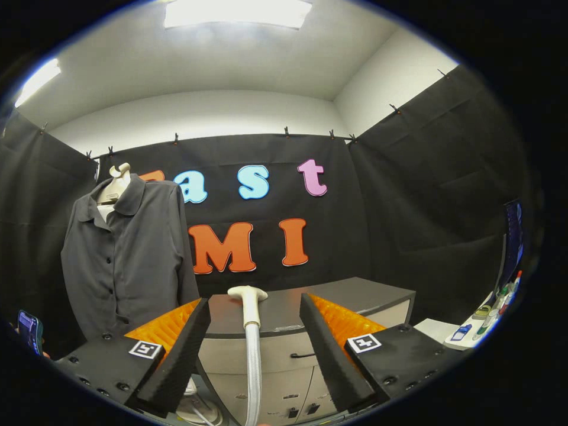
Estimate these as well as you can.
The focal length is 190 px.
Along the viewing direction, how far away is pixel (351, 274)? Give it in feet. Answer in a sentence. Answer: Measured from the camera, pixel (351, 274) is 4.0 feet away.
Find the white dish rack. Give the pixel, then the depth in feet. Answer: I can't tell, because I don't see any white dish rack.
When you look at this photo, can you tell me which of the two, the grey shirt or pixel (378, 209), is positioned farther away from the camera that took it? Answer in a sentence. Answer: Of the pair the grey shirt and pixel (378, 209), the one farther out is pixel (378, 209).
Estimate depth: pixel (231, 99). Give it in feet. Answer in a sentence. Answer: Measured from the camera, pixel (231, 99) is 6.6 feet away.
